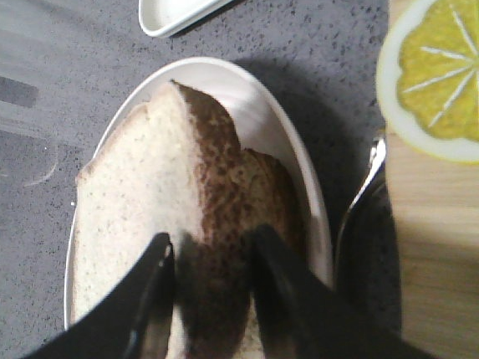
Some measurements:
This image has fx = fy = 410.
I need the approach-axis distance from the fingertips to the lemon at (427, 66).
~2.0 cm.
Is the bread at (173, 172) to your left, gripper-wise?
Yes.
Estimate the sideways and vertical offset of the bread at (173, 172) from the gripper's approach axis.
Left: 1.3 cm / up: 2.4 cm.
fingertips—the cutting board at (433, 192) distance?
~6.1 cm.
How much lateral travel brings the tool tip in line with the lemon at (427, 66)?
Right: 5.8 cm.
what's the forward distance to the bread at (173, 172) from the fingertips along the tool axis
~0.9 cm.
